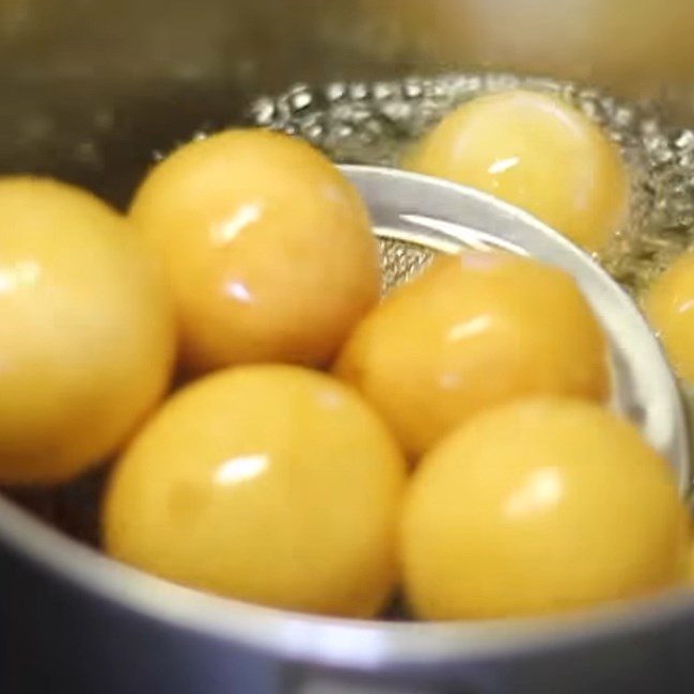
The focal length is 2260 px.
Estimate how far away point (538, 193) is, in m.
0.426
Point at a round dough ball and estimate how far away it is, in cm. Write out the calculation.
Location: (264, 493)
Edges: (114, 472), (396, 510)
Size in pixels = sqrt((396 - 114)^2 + (510 - 472)^2) = 285 px
Physical size ≈ 4.2 cm
Distance from the camera = focal length * physical size / size in pixels = 2260 * 4.2 / 285 = 33.3 cm
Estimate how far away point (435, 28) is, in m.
0.464
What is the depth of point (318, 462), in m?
0.333
